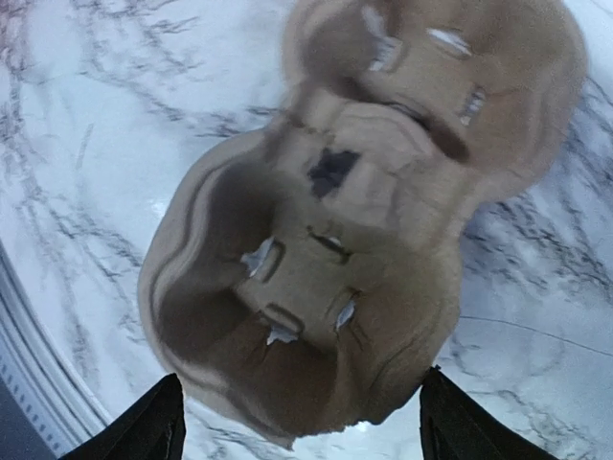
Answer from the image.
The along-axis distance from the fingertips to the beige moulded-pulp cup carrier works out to 42 millimetres.
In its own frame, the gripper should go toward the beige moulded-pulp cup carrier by 1 millimetre left and 14 millimetres up.
